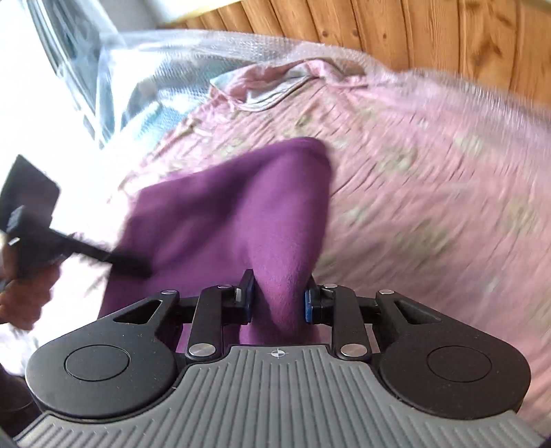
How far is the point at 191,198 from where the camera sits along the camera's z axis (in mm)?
183

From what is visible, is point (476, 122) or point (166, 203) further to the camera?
point (476, 122)

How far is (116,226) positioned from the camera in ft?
1.47

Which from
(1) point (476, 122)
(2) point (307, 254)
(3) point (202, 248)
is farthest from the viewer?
(1) point (476, 122)

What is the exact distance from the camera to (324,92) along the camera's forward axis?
449mm

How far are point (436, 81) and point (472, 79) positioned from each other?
6.5 centimetres

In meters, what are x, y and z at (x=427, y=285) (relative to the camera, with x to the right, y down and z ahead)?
(0.144, 0.066, 0.218)

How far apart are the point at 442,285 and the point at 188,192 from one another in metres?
0.25

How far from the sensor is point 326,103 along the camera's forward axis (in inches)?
16.74

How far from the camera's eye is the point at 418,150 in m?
0.31

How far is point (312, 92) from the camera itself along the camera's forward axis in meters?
0.46

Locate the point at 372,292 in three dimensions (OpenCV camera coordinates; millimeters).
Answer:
(90, 74, 235)

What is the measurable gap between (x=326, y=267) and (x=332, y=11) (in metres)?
0.43

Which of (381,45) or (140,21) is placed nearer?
(381,45)

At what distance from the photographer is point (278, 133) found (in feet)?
1.39

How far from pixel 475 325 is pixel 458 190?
0.525 ft

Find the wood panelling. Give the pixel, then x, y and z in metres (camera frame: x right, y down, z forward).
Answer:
(447, 38), at (0.250, -0.270, 0.251)

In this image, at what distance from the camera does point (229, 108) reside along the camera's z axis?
0.54 metres
